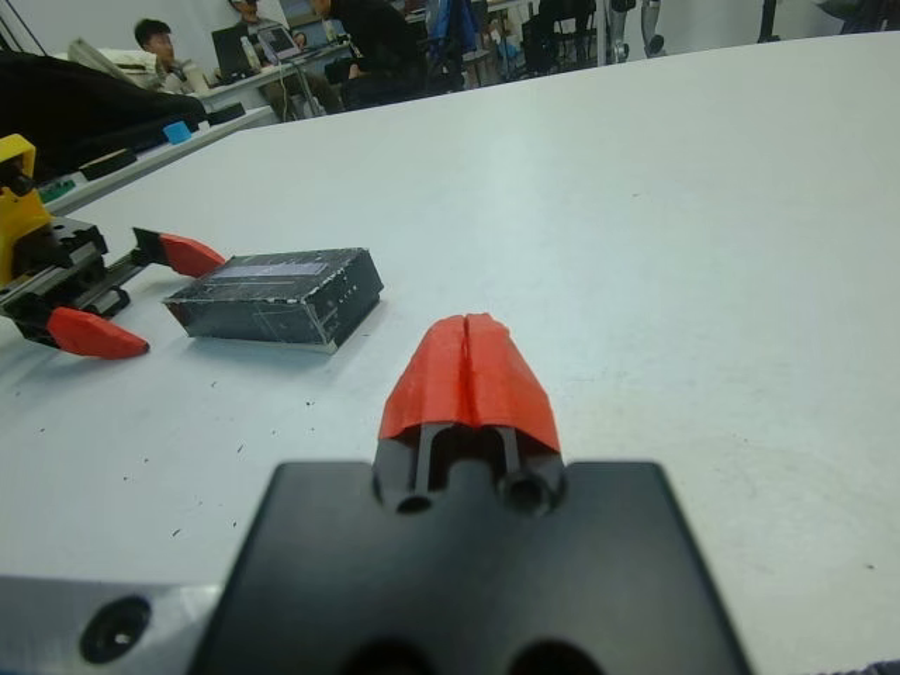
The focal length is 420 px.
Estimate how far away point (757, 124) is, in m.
0.288
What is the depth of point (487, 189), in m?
0.313
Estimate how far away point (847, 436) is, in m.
0.118
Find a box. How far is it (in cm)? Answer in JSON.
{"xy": [307, 298], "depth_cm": 18.5}
